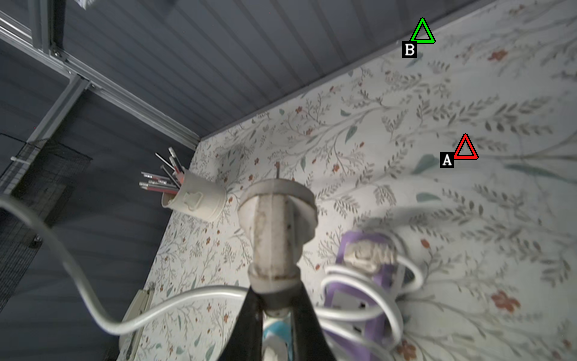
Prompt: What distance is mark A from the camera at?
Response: Roughly 221 mm.

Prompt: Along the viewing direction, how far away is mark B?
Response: Maybe 316 mm.

